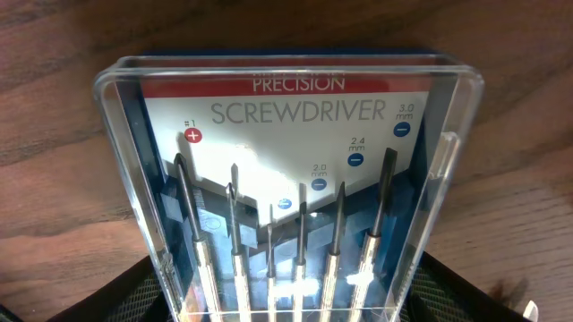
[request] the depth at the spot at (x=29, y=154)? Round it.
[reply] around 8 cm
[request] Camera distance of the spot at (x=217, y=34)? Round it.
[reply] around 6 cm
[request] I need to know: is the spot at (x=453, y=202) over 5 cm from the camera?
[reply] yes
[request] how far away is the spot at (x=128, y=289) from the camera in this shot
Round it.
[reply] around 6 cm
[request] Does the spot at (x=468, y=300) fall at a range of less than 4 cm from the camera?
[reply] no
